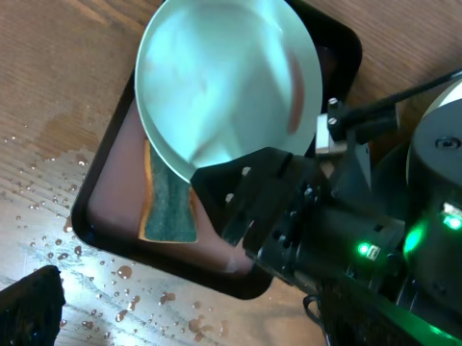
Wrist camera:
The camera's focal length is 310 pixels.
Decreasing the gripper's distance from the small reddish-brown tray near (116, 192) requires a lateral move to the left.
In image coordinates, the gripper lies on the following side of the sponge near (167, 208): right.
